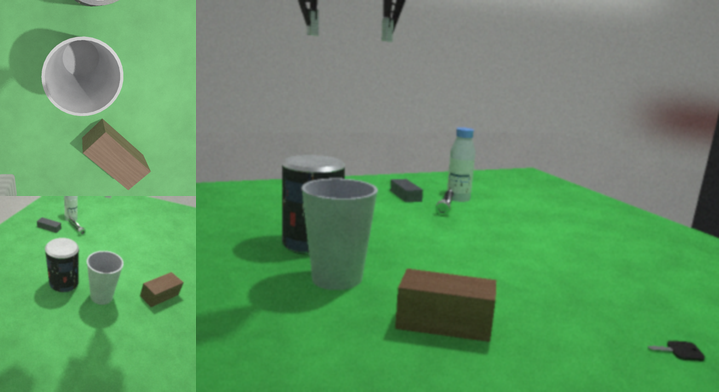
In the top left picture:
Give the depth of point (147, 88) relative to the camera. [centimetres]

About 35.9 centimetres

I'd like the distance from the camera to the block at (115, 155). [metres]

About 0.340 metres

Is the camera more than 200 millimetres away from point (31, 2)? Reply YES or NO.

YES

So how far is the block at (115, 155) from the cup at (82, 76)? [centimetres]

About 11.4 centimetres

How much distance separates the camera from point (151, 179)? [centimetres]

About 41.1 centimetres

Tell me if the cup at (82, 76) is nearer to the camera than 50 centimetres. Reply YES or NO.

YES

